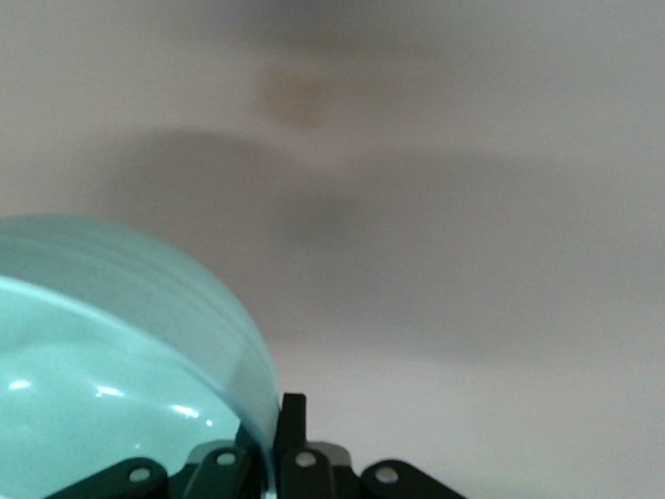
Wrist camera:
depth from camera for point (342, 360)
Somewhere near 31.4cm.
Tell me how far into the scene point (651, 166) sits, measured from the camera.
The depth is 22.4cm.
Distance of point (403, 490) from camera < 4.2cm? Return a boolean.
false
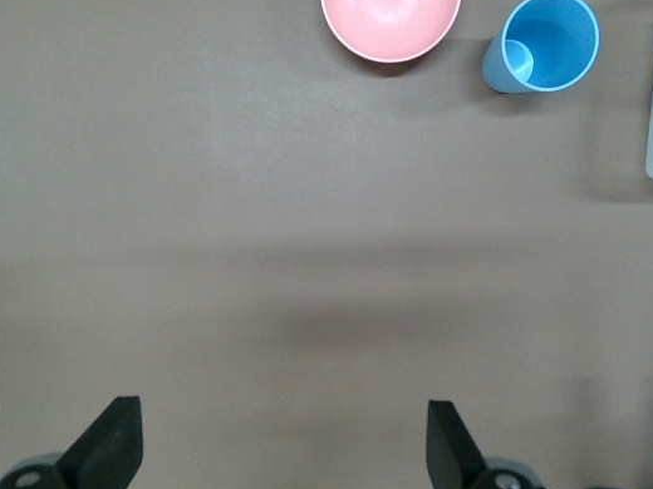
depth from camera for point (638, 405)
Somewhere near 58.3cm.
Tell me how far into the scene point (518, 368) sits, measured from the camera.
The depth is 57.7cm.
Distance of point (26, 256) from camera < 110cm? Return a boolean.
true
